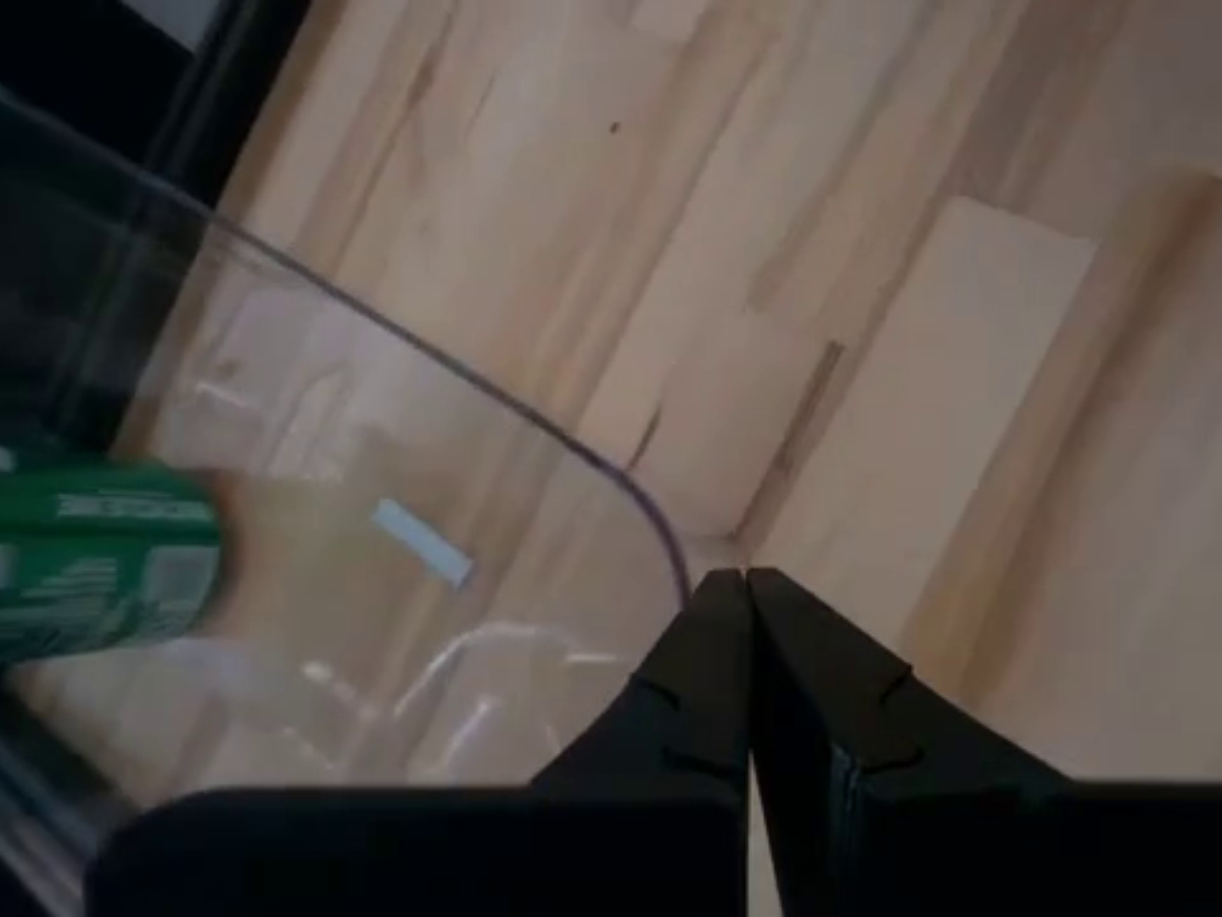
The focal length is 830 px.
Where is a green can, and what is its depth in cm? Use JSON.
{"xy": [16, 559], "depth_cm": 22.3}
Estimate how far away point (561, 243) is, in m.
0.27
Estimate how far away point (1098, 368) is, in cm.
21.6
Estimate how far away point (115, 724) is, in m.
0.31
